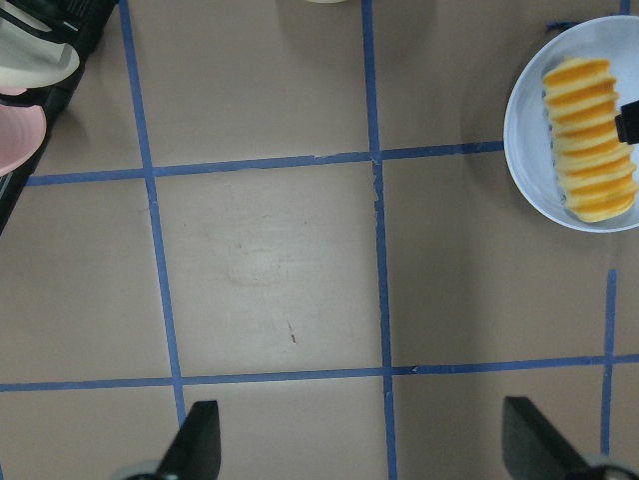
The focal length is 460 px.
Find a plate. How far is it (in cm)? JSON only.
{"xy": [611, 37], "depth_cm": 43.4}
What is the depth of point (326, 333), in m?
0.513
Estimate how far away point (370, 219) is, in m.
0.486
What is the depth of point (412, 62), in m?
0.454
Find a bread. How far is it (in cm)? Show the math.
Location: (595, 169)
Opposite edges: (578, 58), (603, 219)
Apparent size = √((603 - 578)² + (219 - 58)²) = 163 px
Actual size ≈ 15.1 cm
Distance from the camera = focal length · actual size / apparent size = 460 · 15.1 / 163 = 42.6 cm
